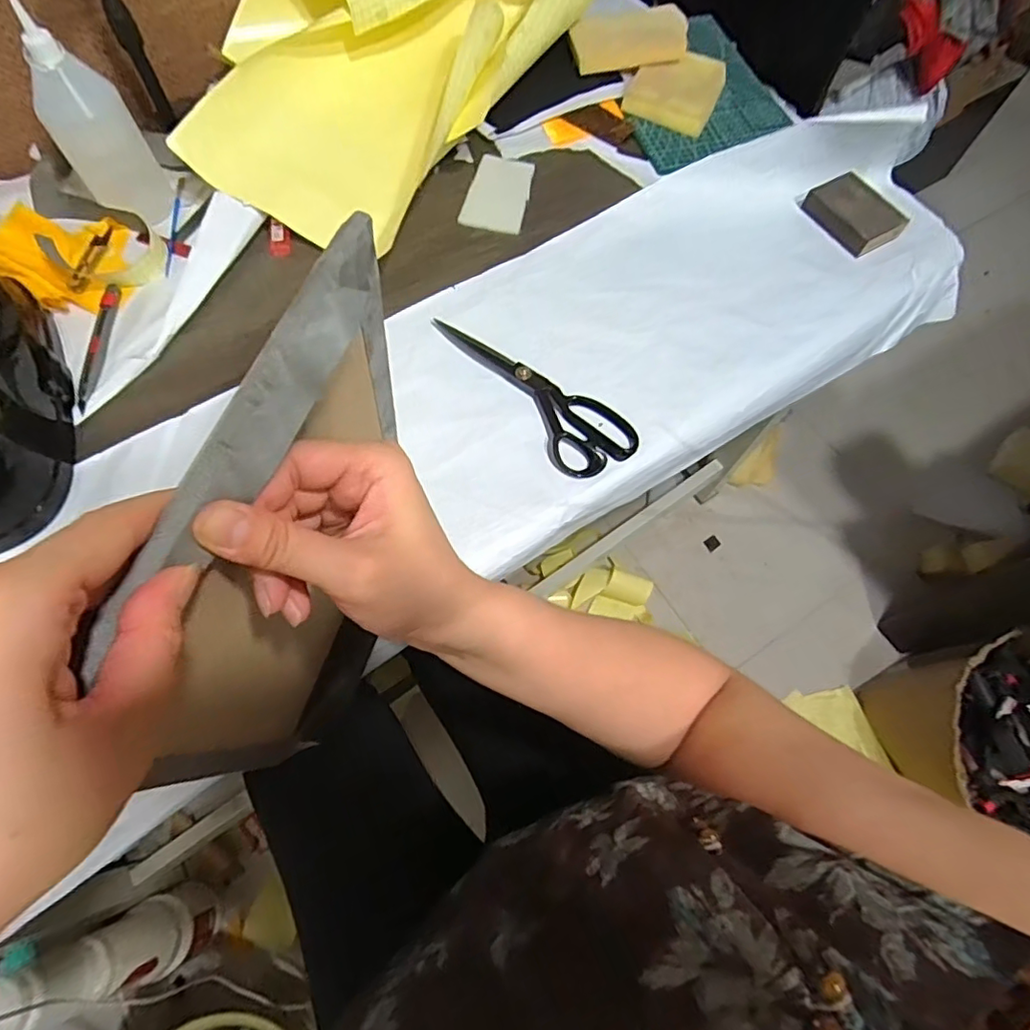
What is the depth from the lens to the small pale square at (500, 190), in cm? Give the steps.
Edge pixels: (505, 158), (487, 231)
Actual size parallel to the image plane ≈ 9.1 cm
Size in pixels = √((505 - 487)² + (231 - 158)²) = 75 px
Focal length ≈ 570 px
Depth = focal length · actual size / size in pixels = 570 · 9.1 / 75 = 69.2 cm
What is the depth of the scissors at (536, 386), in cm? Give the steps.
Edge pixels: (437, 329), (638, 434)
Actual size parallel to the image plane ≈ 23.1 cm
Size in pixels = √((638 - 437)² + (434 - 329)²) = 227 px
Depth = focal length · actual size / size in pixels = 570 · 23.1 / 227 = 58.0 cm
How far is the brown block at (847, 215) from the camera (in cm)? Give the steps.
Edge pixels: (821, 184), (887, 243)
Actual size parallel to the image plane ≈ 10.5 cm
Size in pixels = √((887 - 821)² + (243 - 184)²) = 89 px
Depth = focal length · actual size / size in pixels = 570 · 10.5 / 89 = 67.2 cm
